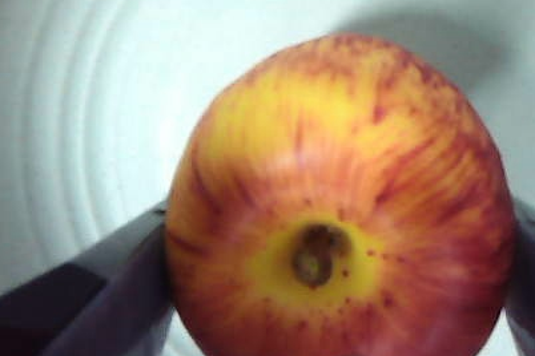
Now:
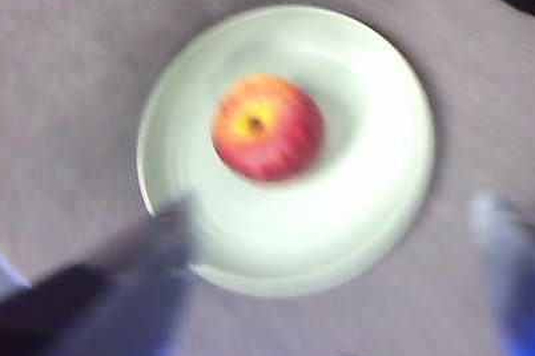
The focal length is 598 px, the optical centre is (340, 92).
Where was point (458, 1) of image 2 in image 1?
out of view
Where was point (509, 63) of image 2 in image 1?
out of view
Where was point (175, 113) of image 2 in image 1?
[34, 54]
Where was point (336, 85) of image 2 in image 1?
out of view
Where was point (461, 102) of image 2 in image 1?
out of view
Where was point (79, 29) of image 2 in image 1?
out of view
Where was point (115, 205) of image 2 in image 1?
out of view
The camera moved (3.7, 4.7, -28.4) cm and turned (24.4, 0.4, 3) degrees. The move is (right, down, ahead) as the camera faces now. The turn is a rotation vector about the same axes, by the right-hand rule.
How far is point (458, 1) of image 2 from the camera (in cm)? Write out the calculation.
In image 1: out of view, so can't triangulate
Estimated depth ≈ 45.3 cm
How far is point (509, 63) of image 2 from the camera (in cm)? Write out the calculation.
In image 1: out of view, so can't triangulate
Estimated depth ≈ 43.4 cm
